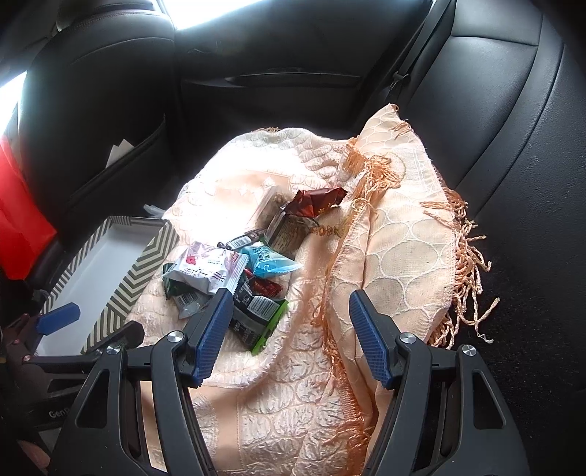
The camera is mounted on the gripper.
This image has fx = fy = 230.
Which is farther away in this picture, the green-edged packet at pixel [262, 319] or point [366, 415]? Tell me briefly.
The green-edged packet at pixel [262, 319], it's more distant.
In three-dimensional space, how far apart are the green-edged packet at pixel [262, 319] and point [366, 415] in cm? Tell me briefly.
Around 12.9 centimetres.
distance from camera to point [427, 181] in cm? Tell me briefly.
Estimated at 21.1 centimetres.
